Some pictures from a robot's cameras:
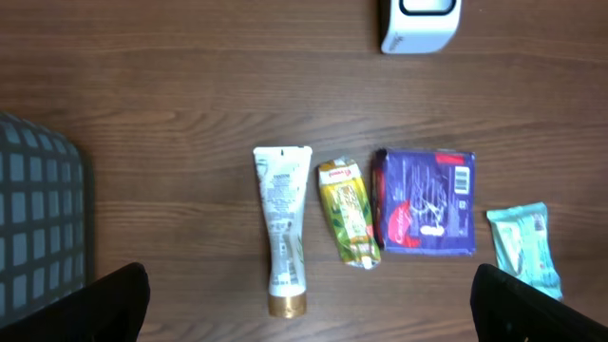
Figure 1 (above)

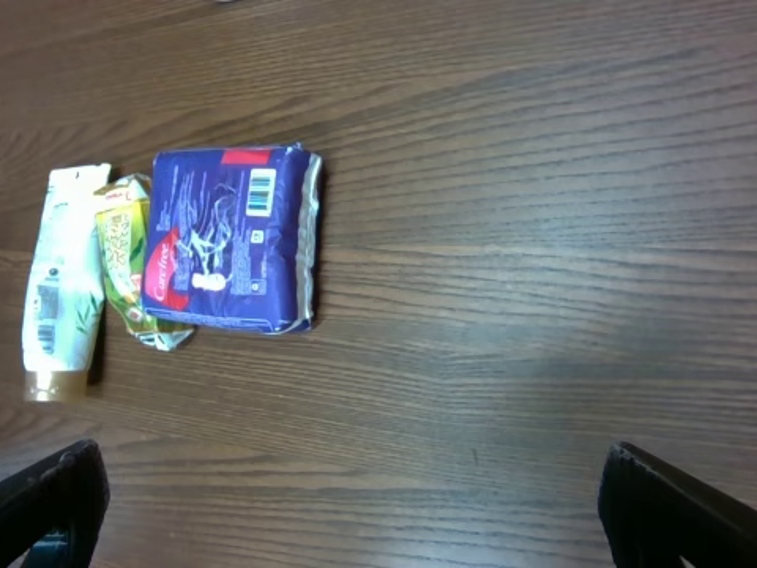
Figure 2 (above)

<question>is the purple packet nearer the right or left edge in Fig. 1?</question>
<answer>right</answer>
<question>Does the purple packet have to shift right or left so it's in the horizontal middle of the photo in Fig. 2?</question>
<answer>right</answer>
